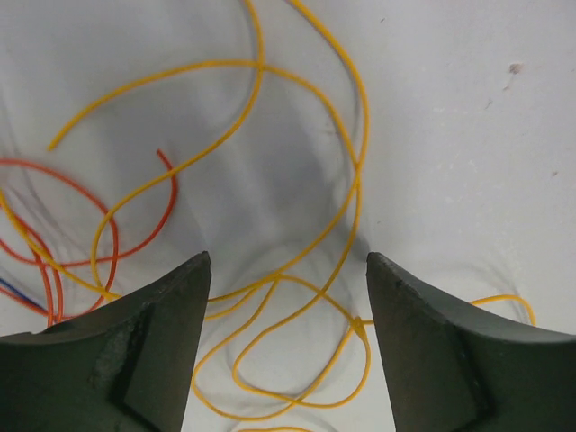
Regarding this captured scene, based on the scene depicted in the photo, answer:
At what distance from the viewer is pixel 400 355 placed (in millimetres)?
102

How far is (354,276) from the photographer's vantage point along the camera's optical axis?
6.21 inches

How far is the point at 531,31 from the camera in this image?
0.12m

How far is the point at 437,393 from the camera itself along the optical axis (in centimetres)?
7.7

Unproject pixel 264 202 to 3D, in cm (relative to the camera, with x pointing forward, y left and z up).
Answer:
(14.4, 1.1, 0.6)

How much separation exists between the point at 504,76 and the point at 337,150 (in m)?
0.07

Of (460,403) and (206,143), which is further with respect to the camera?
(206,143)

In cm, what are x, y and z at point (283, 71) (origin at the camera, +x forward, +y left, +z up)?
(12.5, 0.3, 5.3)

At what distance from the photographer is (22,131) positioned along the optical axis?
0.435ft

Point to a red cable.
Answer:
(114, 241)

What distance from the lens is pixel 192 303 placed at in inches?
4.70

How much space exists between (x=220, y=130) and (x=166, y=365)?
0.08 metres

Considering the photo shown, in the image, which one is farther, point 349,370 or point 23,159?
point 349,370

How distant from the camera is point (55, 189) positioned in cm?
14.1

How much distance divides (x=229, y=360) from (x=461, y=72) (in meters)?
0.16

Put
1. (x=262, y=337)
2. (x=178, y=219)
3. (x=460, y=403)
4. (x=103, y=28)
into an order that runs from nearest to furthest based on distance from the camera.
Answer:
(x=460, y=403) → (x=103, y=28) → (x=178, y=219) → (x=262, y=337)

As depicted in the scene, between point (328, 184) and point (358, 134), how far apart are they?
2.3cm

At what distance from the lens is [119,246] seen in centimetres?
15.1

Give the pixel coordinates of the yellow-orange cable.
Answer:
(271, 280)
